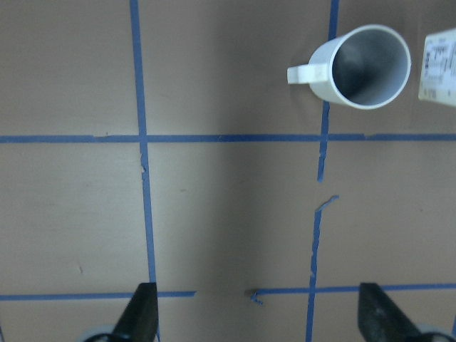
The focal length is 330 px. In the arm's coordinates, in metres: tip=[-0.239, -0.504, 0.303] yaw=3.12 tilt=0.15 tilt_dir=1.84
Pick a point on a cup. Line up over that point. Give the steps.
Cup: at (358, 70)
Going straight down, the gripper lands at: (229, 158)
Offset right in the image ≈ 0.166 m
Offset up in the image ≈ 0.116 m
Image right, in the arm's axes = (cos(yaw), sin(yaw)) = (cos(3.12), sin(3.12)) = (-1.000, 0.022)
Image up, in the arm's axes = (-sin(yaw), cos(yaw)) = (-0.022, -1.000)
Move = offset right · image right + offset up · image up = 0.166 · (-1.000, 0.022) + 0.116 · (-0.022, -1.000) = (-0.169, -0.112) m
New position = tip + move = (-0.239, -0.504) + (-0.169, -0.112) = (-0.408, -0.616) m
Distance to move = √((-0.169)² + (-0.112)²) = 0.203 m
Already lined up (within 0.02 m)? 0.203 ≥ 0.02, so no
